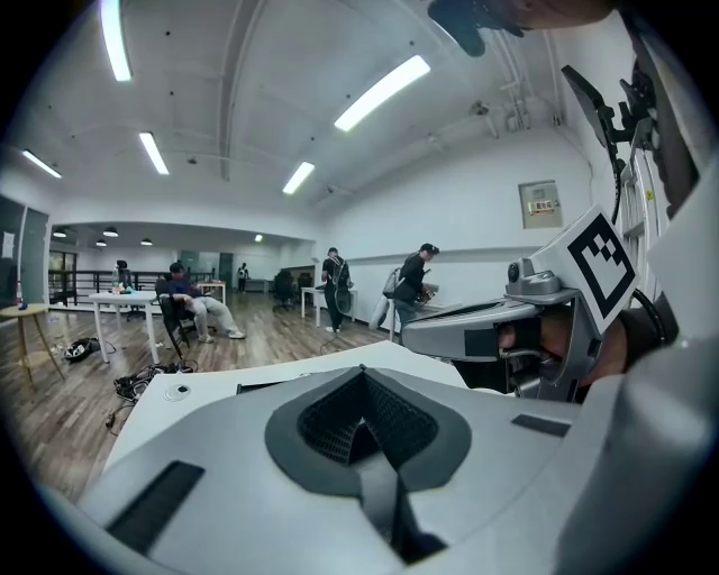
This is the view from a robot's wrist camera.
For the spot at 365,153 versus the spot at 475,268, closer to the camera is the spot at 475,268.
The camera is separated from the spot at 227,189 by 3.0 m.
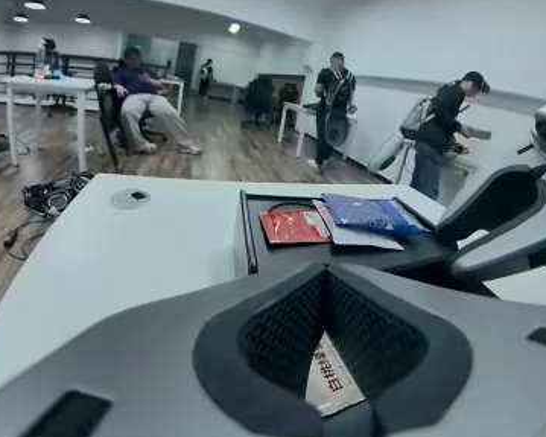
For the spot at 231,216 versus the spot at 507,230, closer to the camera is the spot at 507,230.
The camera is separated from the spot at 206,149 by 2.9 m.
